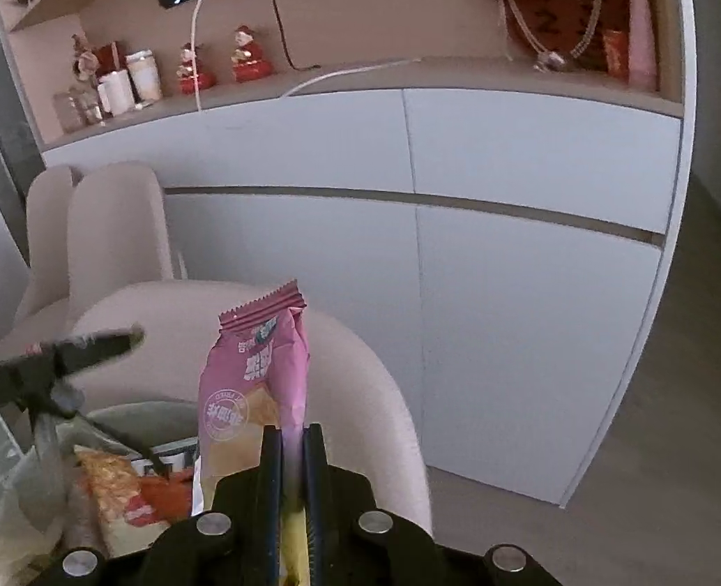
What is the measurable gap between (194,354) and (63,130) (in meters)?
1.36

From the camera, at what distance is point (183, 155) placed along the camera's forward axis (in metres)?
0.87

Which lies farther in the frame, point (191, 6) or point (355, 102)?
point (191, 6)

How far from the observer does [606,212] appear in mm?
559

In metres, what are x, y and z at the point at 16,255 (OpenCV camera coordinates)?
(-1.790, -0.246, 1.742)

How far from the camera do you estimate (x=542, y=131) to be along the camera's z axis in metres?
0.54

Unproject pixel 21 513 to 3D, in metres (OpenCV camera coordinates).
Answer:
(-0.227, 0.150, 0.198)

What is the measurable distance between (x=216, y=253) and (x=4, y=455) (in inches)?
29.10

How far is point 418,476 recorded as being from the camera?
257 mm

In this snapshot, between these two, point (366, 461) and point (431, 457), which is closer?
point (366, 461)

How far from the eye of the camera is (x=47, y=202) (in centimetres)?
107.1

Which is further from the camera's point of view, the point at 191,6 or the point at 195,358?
the point at 191,6

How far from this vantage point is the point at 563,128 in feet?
1.72

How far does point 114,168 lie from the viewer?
2.608 ft

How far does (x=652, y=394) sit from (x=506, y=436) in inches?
27.59

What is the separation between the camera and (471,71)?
2.003ft

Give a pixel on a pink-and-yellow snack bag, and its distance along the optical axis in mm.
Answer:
(255,393), 131 mm

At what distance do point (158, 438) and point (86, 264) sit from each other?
2.484 feet
